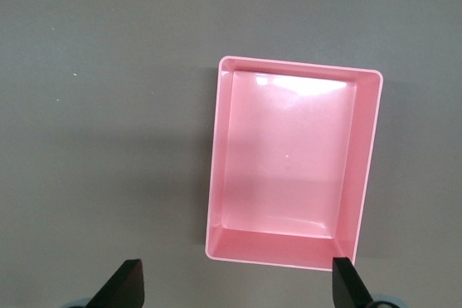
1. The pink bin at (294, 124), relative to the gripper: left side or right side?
right
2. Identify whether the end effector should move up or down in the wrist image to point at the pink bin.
up
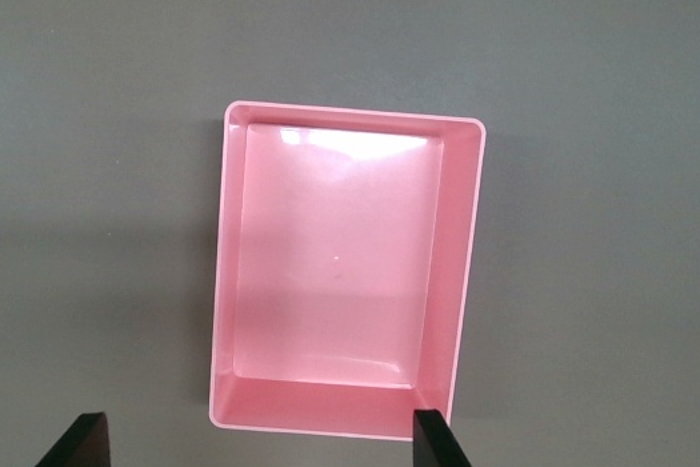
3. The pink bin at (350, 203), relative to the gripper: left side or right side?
right
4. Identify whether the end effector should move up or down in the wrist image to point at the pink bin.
up
